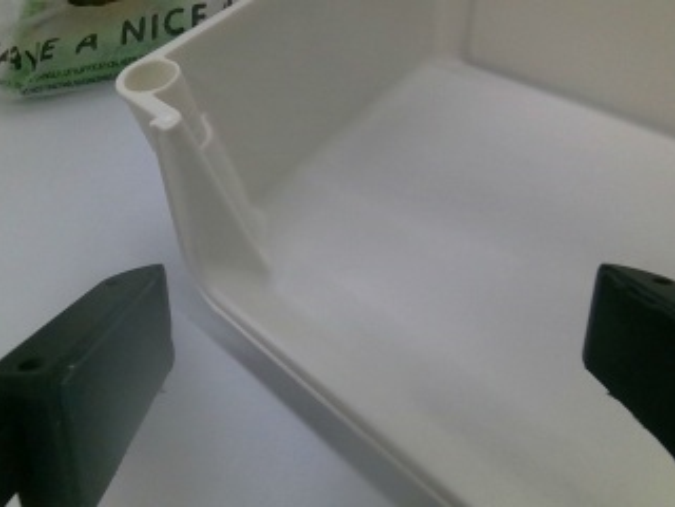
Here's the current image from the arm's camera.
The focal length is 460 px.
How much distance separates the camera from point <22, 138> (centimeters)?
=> roughly 24.9 cm
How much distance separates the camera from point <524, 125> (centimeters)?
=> roughly 22.2 cm
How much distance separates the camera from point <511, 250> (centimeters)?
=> roughly 18.3 cm
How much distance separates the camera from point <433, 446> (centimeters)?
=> roughly 14.4 cm
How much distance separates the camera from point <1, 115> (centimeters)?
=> roughly 26.4 cm
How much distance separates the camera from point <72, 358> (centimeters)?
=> roughly 6.2 cm
